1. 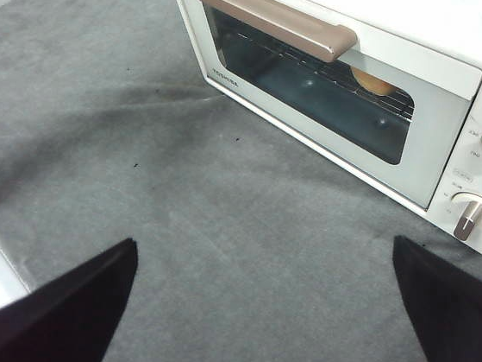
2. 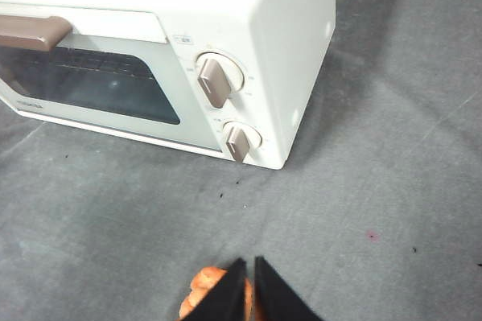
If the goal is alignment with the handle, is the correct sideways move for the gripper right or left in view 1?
Right.
